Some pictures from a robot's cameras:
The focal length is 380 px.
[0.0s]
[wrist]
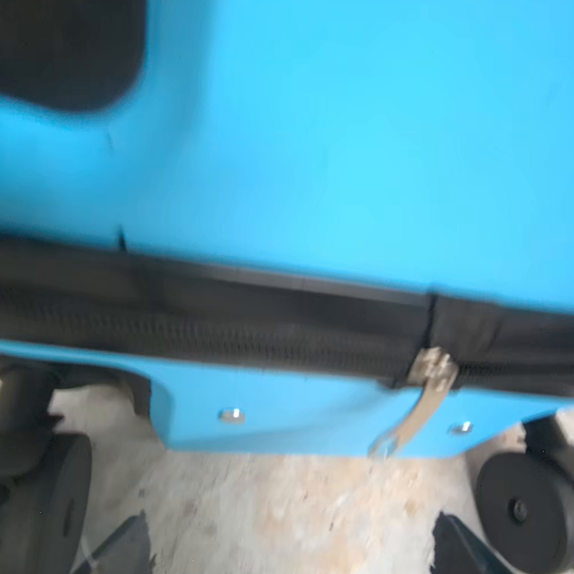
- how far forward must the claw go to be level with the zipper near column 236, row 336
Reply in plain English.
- In the pointing direction, the distance still to close between the jaws and the zipper near column 236, row 336 is 2.8 centimeters.
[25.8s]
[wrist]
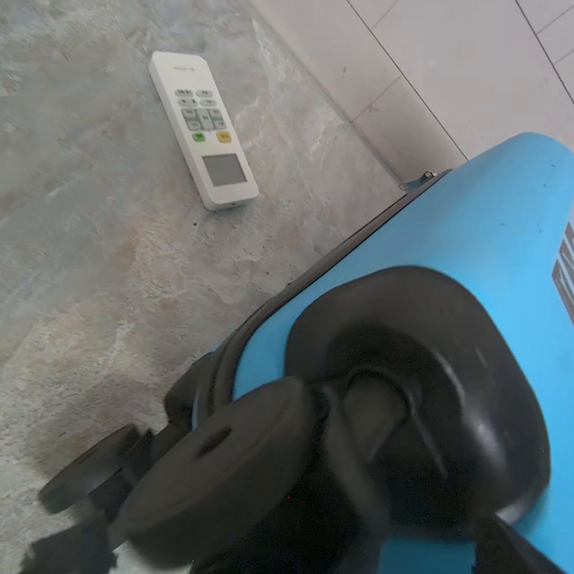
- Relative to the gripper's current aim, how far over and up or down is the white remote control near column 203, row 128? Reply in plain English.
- In the wrist camera view, aligning the jaws with the white remote control near column 203, row 128 takes a move of 7.5 centimeters left and 6.9 centimeters up.
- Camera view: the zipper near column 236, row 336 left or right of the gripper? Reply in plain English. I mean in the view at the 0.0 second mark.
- Compared with the jaws, the zipper near column 236, row 336 is off to the left.
